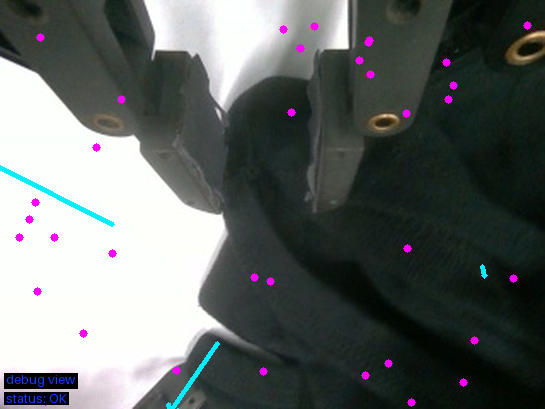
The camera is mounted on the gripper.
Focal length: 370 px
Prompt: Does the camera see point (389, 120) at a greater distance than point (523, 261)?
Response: No

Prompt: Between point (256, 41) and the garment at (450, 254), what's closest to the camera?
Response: The garment at (450, 254)

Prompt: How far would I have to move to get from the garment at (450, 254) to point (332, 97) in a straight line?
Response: About 6.3 cm

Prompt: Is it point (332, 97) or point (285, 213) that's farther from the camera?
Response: Point (285, 213)

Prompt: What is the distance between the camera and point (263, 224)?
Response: About 11.3 cm

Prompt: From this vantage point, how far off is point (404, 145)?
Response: About 11.2 cm

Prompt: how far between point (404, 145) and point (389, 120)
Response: About 4.7 cm

